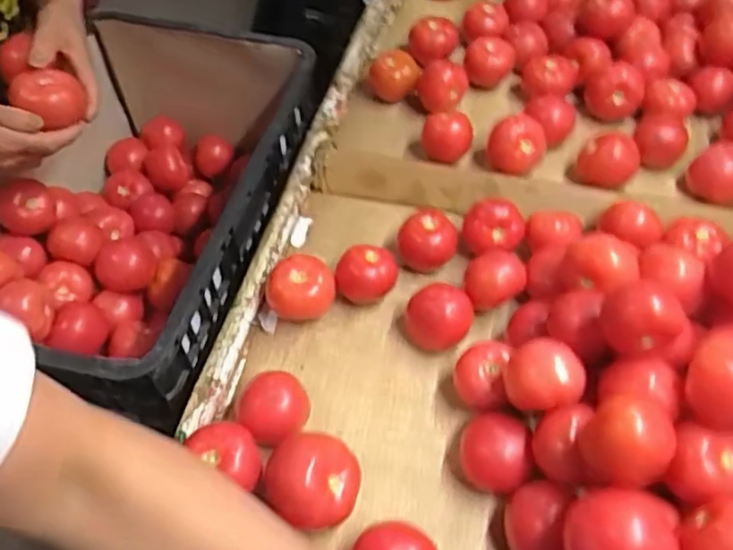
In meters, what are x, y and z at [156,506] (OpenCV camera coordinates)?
(-0.115, 0.126, 0.341)

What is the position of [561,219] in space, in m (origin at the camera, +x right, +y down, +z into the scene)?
(0.207, -0.058, 0.665)

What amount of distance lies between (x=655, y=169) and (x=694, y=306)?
0.881ft

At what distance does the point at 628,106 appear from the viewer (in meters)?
0.79

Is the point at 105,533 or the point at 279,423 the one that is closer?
the point at 105,533

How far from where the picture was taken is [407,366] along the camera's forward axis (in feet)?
2.05

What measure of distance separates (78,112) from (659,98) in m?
0.68

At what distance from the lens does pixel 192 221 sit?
34.91 inches

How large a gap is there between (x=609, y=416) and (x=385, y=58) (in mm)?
557

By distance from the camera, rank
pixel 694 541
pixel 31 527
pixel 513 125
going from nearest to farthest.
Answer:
pixel 31 527, pixel 694 541, pixel 513 125

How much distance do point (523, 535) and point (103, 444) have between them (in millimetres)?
332

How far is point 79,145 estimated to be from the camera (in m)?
0.97

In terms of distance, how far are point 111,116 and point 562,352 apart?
785 mm

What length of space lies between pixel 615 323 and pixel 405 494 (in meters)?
0.23

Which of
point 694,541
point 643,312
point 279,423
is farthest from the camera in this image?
point 279,423

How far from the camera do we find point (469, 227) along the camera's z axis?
673 mm

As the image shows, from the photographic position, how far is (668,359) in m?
0.50

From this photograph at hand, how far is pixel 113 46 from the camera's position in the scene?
891 millimetres

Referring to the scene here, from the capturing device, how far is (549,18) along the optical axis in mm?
854

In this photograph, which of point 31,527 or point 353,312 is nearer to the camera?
point 31,527

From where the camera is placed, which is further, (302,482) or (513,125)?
(513,125)

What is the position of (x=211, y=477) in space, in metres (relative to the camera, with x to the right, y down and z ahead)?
(-0.091, 0.120, 0.369)

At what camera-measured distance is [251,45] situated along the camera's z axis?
81.1 centimetres
